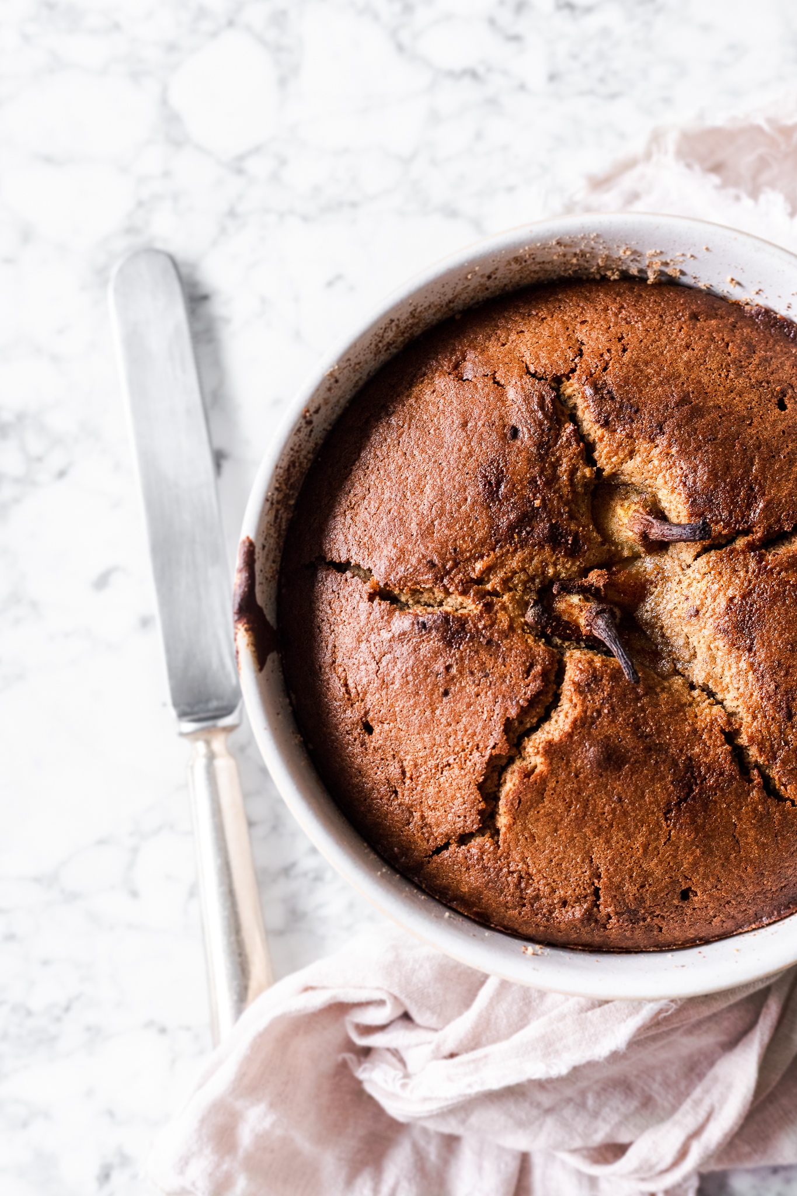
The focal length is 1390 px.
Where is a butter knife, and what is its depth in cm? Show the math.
Location: (194, 614)
Endpoints: (146, 249), (236, 1020)
Span in the image = √((236 − 146)² + (1020 − 249)²) = 776 px
Actual span ≈ 23.4 cm
Distance from the camera = focal length × actual span ÷ span in the image = 1390 × 23.4 ÷ 776 = 41.9 cm
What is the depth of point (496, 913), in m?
0.352
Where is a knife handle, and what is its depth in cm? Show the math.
Location: (226, 883)
Endpoints: (209, 727), (230, 1029)
Span in the image = √((230 − 209)² + (1029 − 727)²) = 303 px
Actual span ≈ 9.0 cm
Distance from the camera = focal length × actual span ÷ span in the image = 1390 × 9.0 ÷ 303 = 41.3 cm
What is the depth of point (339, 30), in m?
0.436
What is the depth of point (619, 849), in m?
0.338
